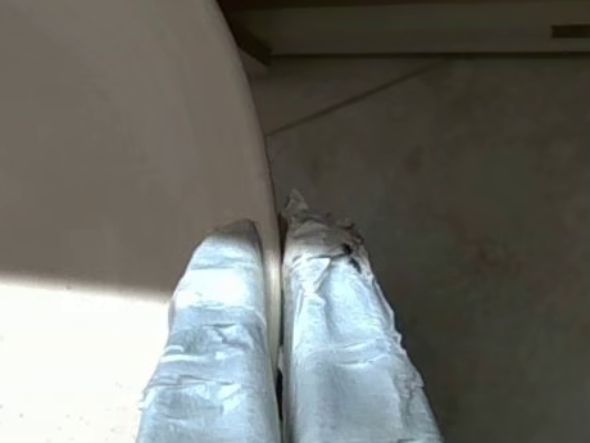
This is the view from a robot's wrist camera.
Estimate depth: the surface at (33, 22). Tell me briefly.
Answer:
167 mm or so.
Along the viewing direction, how far away is the surface at (562, 158)? Answer in a sentence.
Answer:
That's 636 mm.
Depth estimate for the surface at (458, 329), please. Tell me briefly.
Answer:
Around 648 mm.
Farther one, the surface at (291, 276) or the surface at (363, 98)? Answer in a sentence.
Answer:
The more distant is the surface at (363, 98).
